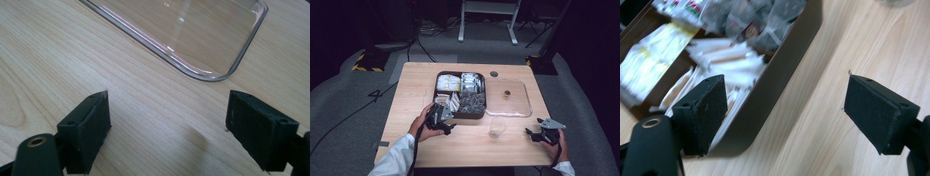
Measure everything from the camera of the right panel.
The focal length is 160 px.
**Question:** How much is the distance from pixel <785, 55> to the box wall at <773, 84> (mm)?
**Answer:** 33 mm

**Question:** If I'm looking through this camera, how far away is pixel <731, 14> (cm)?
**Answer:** 18.2 cm

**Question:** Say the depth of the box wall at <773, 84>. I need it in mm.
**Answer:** 169 mm

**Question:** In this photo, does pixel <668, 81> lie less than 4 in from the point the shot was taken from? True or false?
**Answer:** false

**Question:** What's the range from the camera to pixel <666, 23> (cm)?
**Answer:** 27.2 cm

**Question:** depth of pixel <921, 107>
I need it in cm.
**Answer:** 15.3 cm

